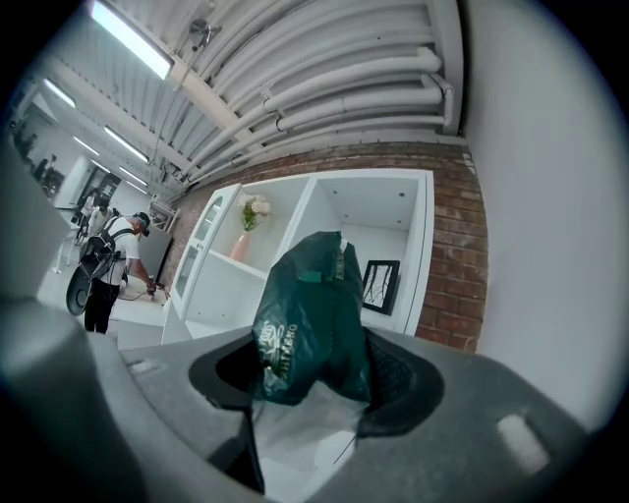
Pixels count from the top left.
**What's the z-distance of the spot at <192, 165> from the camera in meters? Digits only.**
1.75

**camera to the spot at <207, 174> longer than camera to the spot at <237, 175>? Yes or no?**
Yes

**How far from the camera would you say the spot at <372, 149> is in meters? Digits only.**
0.81

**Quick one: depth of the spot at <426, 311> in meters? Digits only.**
0.41

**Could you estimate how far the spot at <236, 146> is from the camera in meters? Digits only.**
1.21

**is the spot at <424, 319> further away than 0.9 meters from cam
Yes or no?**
No

